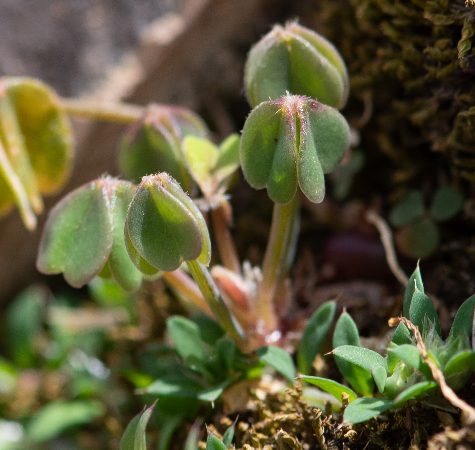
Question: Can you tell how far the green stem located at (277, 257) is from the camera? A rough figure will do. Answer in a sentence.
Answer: Relative to the camera, the green stem located at (277, 257) sits at a depth of 5 cm.

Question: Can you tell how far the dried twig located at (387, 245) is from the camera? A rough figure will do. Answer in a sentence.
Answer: Relative to the camera, the dried twig located at (387, 245) sits at a depth of 5 cm.

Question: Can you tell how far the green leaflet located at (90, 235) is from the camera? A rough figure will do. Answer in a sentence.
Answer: Relative to the camera, the green leaflet located at (90, 235) sits at a depth of 4 cm.

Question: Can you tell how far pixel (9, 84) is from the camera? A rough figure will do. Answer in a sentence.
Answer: Relative to the camera, pixel (9, 84) sits at a depth of 6 cm.

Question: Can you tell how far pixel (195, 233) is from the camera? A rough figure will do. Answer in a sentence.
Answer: Relative to the camera, pixel (195, 233) sits at a depth of 4 cm.

